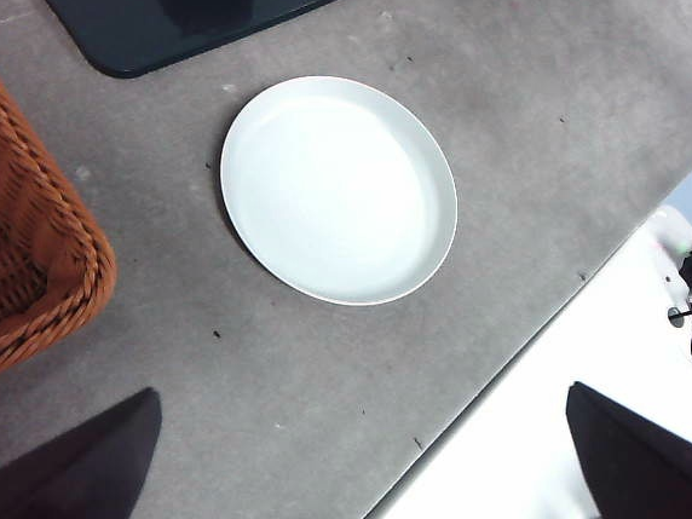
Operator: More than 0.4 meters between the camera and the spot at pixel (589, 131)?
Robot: Yes.
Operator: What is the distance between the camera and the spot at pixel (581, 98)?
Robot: 56.3 centimeters.
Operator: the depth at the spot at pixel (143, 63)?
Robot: 40.5 centimeters.
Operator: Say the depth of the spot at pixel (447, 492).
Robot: 38.0 centimeters.
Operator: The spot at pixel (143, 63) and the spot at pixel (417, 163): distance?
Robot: 22.1 centimeters.
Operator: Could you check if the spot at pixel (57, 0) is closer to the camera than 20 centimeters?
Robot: No.
